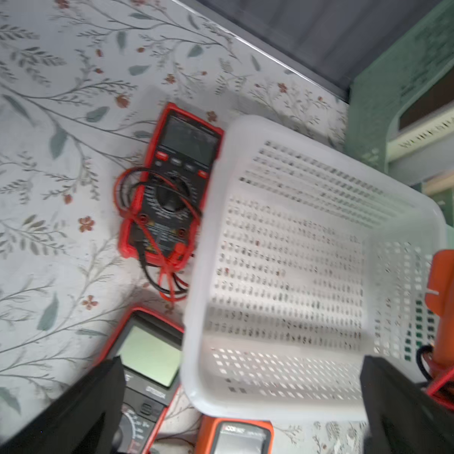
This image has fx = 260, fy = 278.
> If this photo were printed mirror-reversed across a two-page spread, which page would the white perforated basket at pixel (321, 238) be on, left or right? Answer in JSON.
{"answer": "left"}
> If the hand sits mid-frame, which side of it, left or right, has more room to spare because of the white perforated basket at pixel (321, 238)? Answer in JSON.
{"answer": "left"}
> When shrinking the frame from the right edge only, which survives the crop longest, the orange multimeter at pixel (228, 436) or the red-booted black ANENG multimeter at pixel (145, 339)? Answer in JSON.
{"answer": "the red-booted black ANENG multimeter"}
